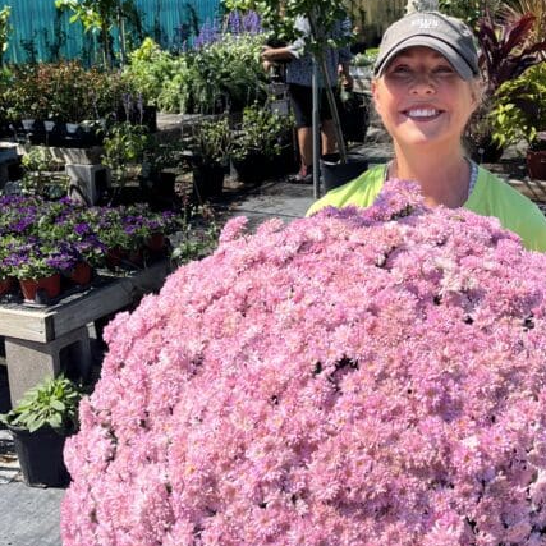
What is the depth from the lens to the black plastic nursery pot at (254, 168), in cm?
718.0
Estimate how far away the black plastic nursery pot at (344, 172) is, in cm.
655.1
